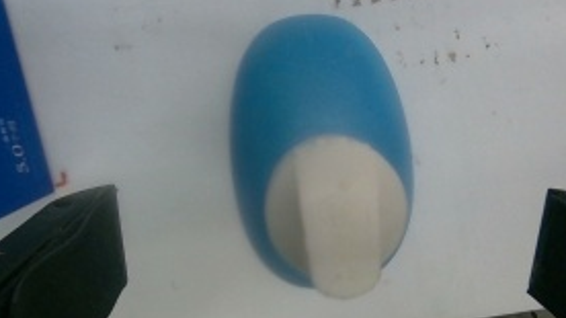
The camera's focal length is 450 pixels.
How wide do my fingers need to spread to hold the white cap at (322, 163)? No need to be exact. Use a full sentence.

The white cap at (322, 163) is roughly 3 cm across.

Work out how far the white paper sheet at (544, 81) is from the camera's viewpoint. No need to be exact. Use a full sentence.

The distance between the lens and the white paper sheet at (544, 81) is 29 cm.

